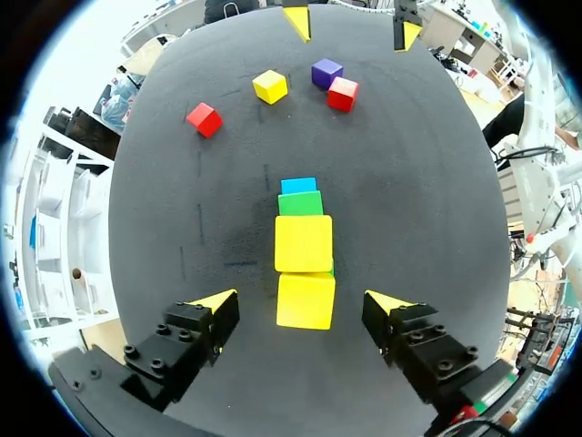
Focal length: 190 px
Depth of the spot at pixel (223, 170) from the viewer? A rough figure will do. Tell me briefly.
Close to 204 mm.

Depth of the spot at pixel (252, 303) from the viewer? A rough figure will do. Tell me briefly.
Close to 185 mm.

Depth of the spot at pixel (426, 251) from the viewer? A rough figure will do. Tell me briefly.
Close to 182 mm.

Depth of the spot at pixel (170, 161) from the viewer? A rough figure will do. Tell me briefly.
Close to 210 mm.

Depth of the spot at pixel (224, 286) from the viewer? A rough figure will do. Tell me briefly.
Close to 188 mm.

